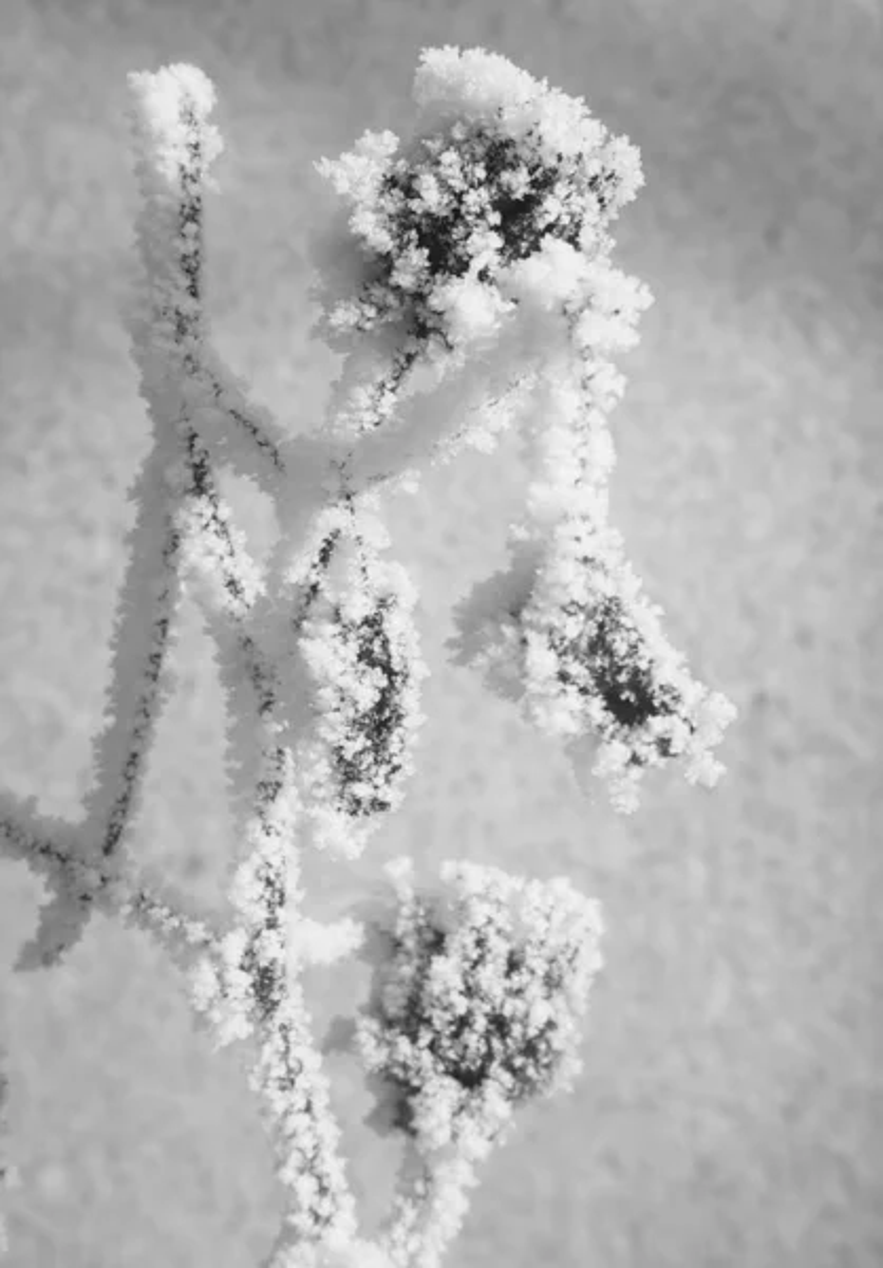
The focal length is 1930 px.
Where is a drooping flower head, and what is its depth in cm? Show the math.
Position in the image: (461, 203)
Edges: (322, 334), (579, 102)
Size in pixels = √((579 − 322)² + (334 − 102)²) = 346 px
Physical size ≈ 2.2 cm
Distance from the camera = focal length × physical size / size in pixels = 1930 × 2.2 / 346 = 12.3 cm
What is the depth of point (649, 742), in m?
0.126
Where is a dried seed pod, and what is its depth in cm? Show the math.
Position in the image: (355, 685)
Edges: (351, 850), (355, 512)
Size in pixels = √((355 − 351)² + (850 − 512)²) = 338 px
Physical size ≈ 2.2 cm
Distance from the camera = focal length × physical size / size in pixels = 1930 × 2.2 / 338 = 12.6 cm
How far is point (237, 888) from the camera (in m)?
0.128
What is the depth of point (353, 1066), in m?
0.131
